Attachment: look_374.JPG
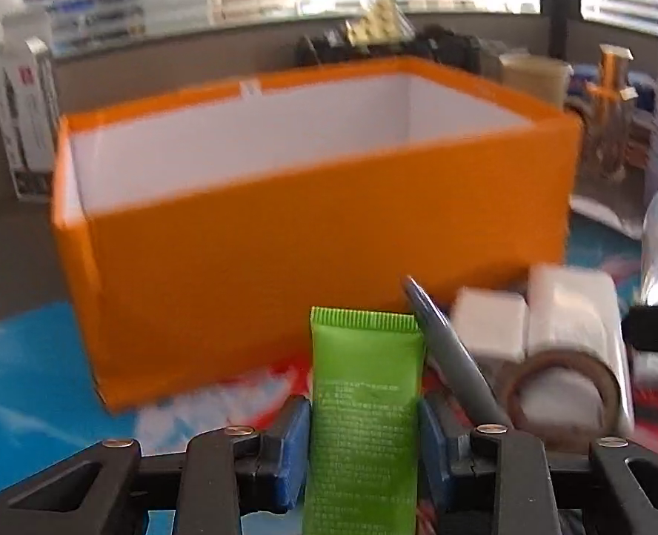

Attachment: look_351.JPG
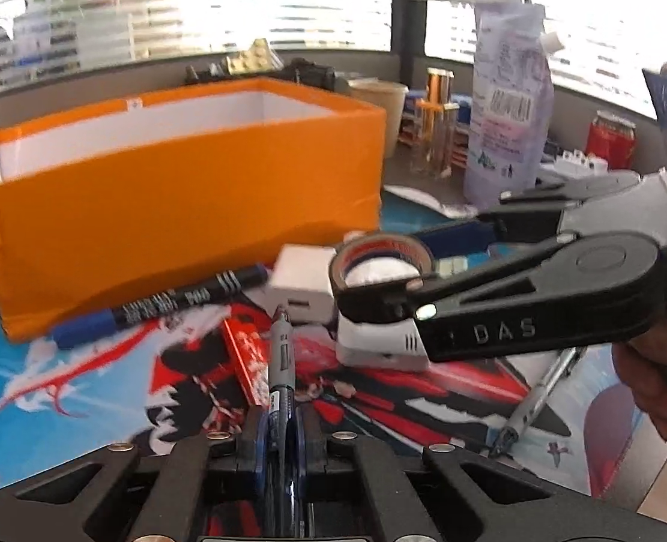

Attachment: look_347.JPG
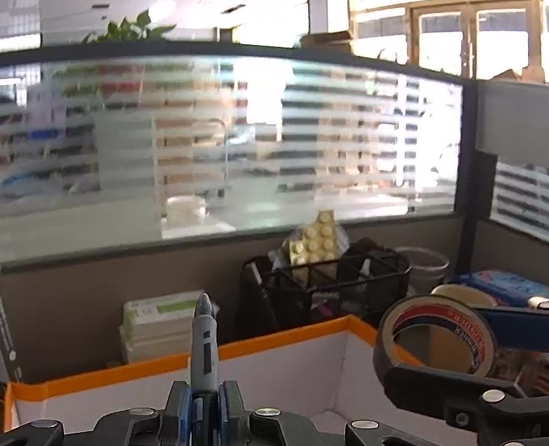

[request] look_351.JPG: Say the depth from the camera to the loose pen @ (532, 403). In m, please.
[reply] The camera is 0.204 meters from the loose pen @ (532, 403).
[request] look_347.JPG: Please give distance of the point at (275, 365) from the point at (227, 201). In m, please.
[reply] Straight line: 0.213 meters.
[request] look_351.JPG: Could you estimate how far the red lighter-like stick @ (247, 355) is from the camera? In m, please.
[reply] It's roughly 0.222 meters from the lens.
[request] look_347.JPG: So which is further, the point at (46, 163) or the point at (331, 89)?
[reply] Looks like the point at (331, 89).
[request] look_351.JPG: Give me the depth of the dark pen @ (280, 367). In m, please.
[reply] Close to 0.140 meters.
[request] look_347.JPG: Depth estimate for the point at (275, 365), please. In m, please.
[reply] The camera is 0.351 meters from the point at (275, 365).
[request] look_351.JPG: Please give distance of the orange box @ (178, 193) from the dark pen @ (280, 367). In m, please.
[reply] 0.149 meters or so.
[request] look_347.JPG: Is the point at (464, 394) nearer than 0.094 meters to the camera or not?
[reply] nope
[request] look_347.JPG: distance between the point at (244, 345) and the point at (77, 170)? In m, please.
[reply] About 0.243 meters.
